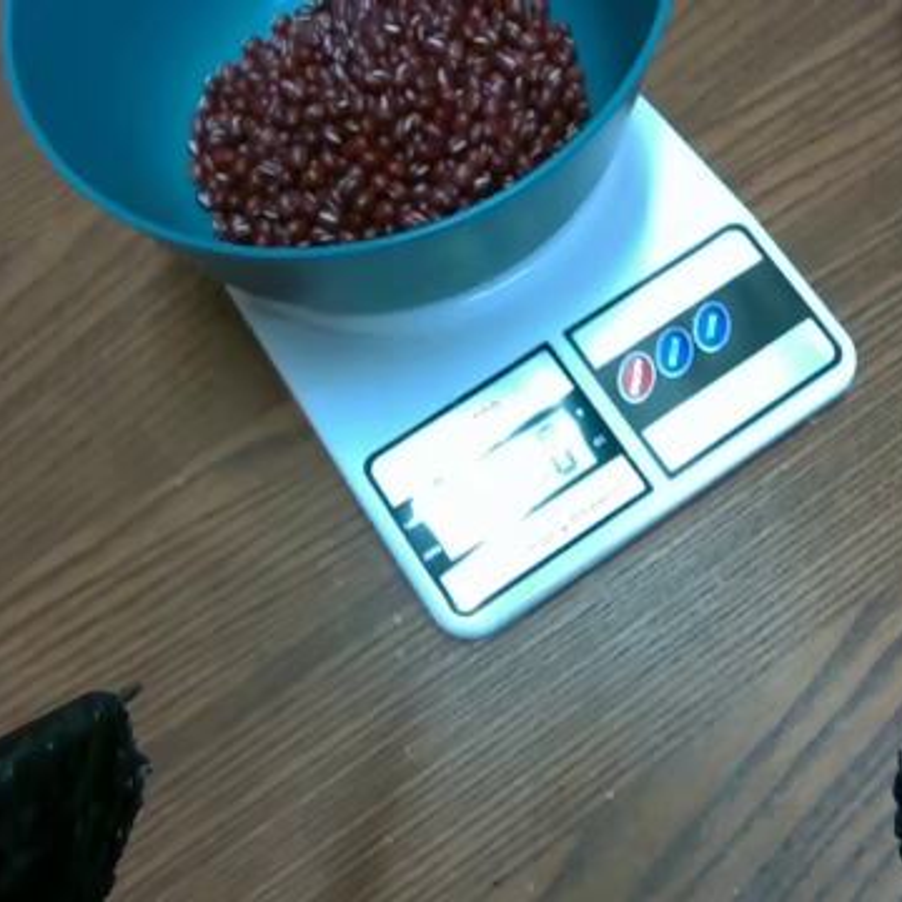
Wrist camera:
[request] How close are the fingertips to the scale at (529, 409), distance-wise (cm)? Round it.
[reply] 16
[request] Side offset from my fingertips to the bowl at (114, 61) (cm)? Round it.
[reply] 12 to the left
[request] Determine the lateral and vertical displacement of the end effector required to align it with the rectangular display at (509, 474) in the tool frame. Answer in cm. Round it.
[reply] 1 to the left; 4 down
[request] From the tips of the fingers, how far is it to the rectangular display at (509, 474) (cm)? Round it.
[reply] 15
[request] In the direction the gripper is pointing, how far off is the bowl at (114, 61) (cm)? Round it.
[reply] 19
